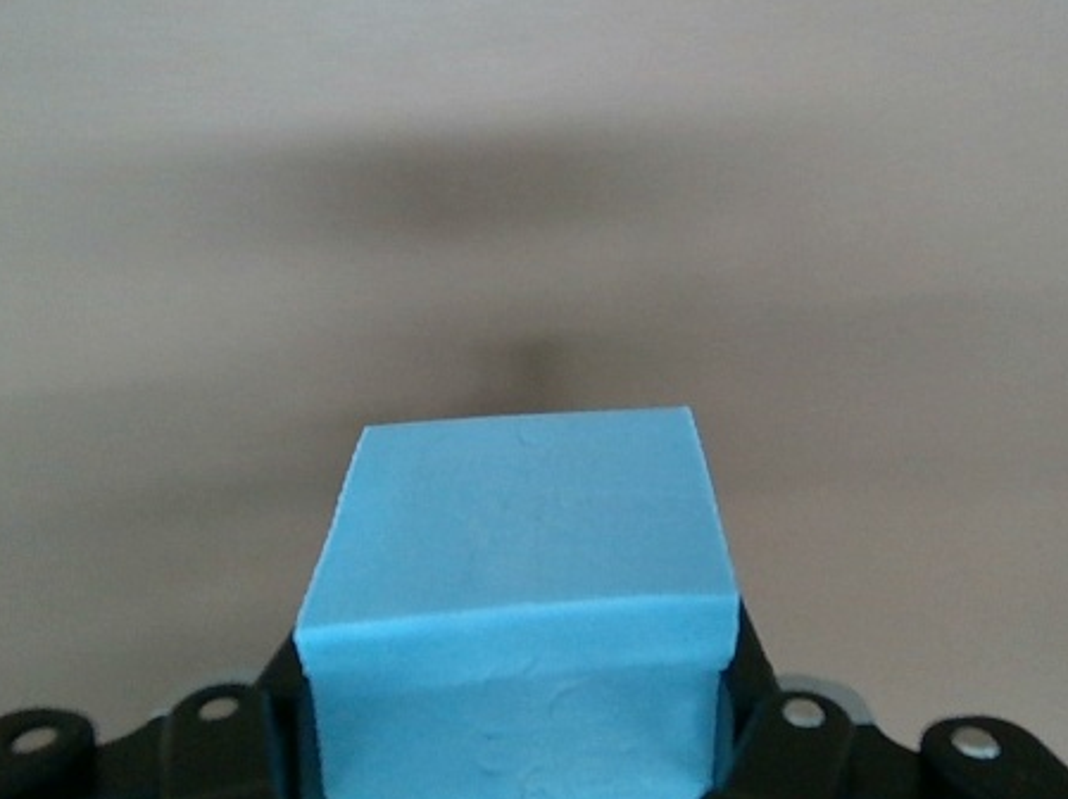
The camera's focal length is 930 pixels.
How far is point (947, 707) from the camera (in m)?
0.322
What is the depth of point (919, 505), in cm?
30.1
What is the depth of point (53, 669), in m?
0.274
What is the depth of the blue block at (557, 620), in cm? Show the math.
Real size: about 6.0 cm
Endpoints: (298, 620), (736, 620)
Size in pixels = 736 - 298 = 438 px
Depth = focal length * real size / size in pixels = 930 * 6.0 / 438 = 12.7 cm
